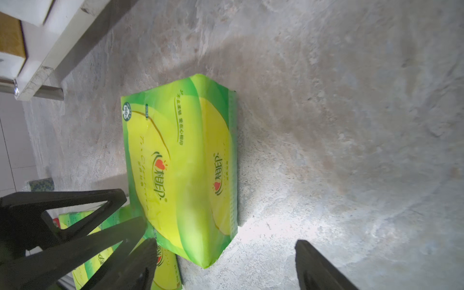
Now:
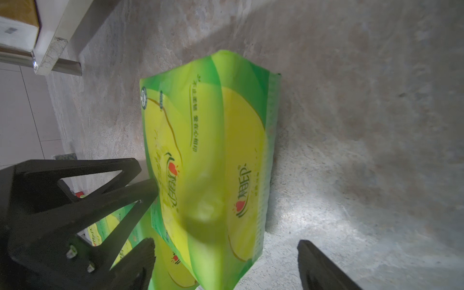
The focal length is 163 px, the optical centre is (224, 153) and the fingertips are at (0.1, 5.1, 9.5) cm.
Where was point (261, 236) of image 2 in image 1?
[234, 216]
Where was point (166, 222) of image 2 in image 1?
[152, 218]
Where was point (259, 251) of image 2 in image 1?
[234, 230]
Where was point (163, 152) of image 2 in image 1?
[149, 153]
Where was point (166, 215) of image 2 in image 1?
[151, 211]
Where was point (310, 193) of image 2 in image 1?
[264, 179]
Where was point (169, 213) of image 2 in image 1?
[155, 207]
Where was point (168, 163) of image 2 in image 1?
[155, 161]
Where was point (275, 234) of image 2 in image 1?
[242, 220]
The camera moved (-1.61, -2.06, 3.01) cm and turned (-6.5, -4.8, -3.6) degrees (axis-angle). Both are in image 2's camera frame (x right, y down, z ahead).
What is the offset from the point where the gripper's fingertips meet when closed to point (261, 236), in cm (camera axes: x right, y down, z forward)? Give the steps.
Same point in image 1: (234, 216)
Lens distortion: small
With the camera's turn undone = (234, 216) rotated by (6.5, 4.8, 3.6) degrees = (244, 197)
Shift in y = 197 - 236 = -39 px
Pixels from centre = 197 - 153 = 44 px
Depth = (focal length * move down - pixels from centre * move ahead) / shift = (163 * (-2.06) - 44 * 3.01) / (-39) = (-335.78 - 132.44) / (-39) = -468.22 / (-39) = 12.0 cm
Right of the camera: about 2.7 cm
Down from the camera: about 5.7 cm
From the fingertips = (right, down, depth) - fingertips = (2.7, 5.7, 12.0) - (0.1, 5.1, 9.5) = (2.6, 0.6, 2.5) cm
Would the fingertips close on that exact spot? no
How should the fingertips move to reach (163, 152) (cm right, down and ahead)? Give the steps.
Same point in image 1: (149, 153)
Lens distortion: small
With the camera's turn undone = (149, 153) rotated by (6.5, 4.8, 3.6) degrees = (165, 131)
Shift in y = 131 - 152 = -21 px
Pixels from centre = 131 - 153 = -22 px
Depth = (focal length * move down - pixels from centre * move ahead) / shift = (163 * (-2.06) - (-22) * 3.01) / (-21) = (-335.78 - (-66.22)) / (-21) = -269.56 / (-21) = 12.8 cm
Right of the camera = (x - centre x) * depth / focal length = (163 - 224) * 12.8 / 163 = -4.8 cm
Down from the camera = (y - centre y) * depth / focal length = (152 - 153) * 12.8 / 163 = -0.1 cm
From the fingertips = (right, down, depth) - fingertips = (-4.8, -0.1, 12.8) - (0.1, 5.1, 9.5) = (-4.9, -5.2, 3.3) cm
Would the fingertips close on that exact spot? no
